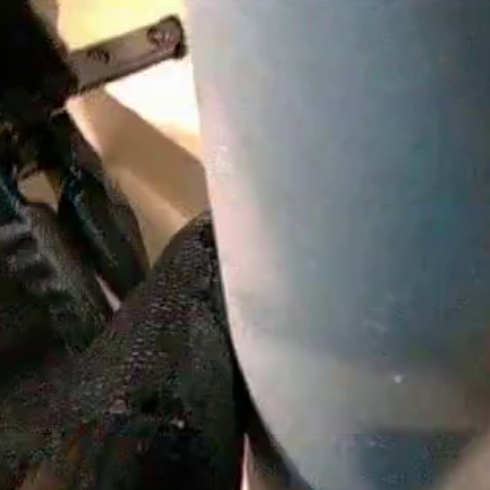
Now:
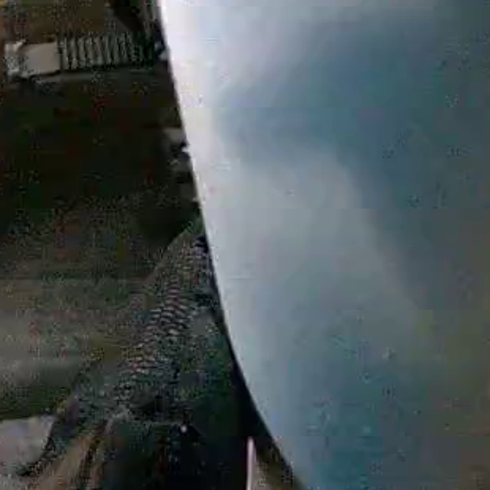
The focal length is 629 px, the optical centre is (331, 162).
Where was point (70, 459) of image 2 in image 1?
on the gripper
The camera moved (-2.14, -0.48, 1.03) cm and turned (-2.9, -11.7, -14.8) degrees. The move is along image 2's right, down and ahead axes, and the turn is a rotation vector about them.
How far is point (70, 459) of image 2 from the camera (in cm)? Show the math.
Match in image 1: it moves with the camera, so can't triangulate
Depth by eye ≈ 5.8 cm
